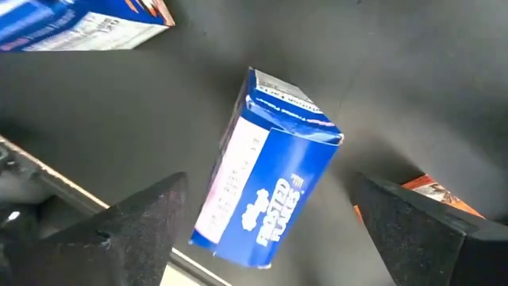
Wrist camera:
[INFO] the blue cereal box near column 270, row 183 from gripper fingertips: 0.9 centimetres
